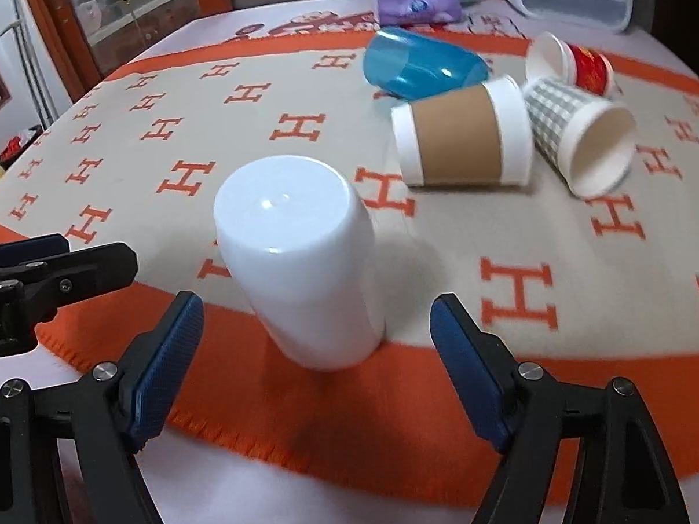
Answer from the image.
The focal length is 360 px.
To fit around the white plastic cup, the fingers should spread 5.4 centimeters.
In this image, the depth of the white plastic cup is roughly 11.1 centimeters.
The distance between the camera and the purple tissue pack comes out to 47.7 centimeters.
